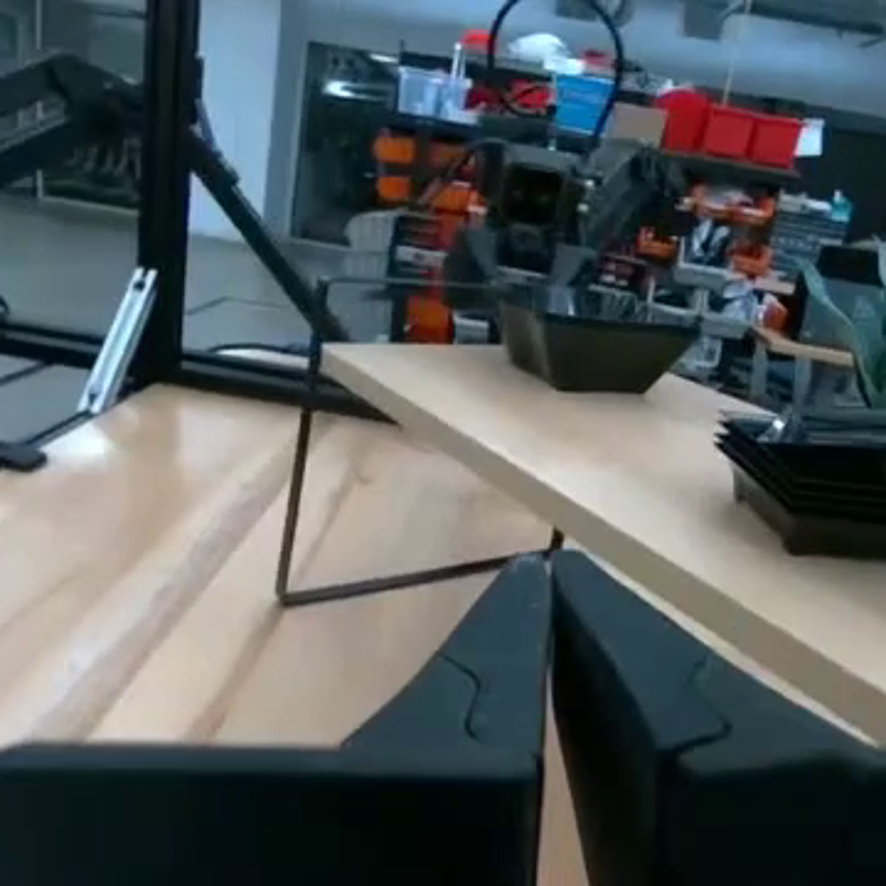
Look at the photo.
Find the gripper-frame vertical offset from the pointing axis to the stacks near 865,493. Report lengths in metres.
0.037 metres down.
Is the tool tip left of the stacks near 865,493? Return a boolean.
True
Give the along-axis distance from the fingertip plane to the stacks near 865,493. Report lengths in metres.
0.116 metres.
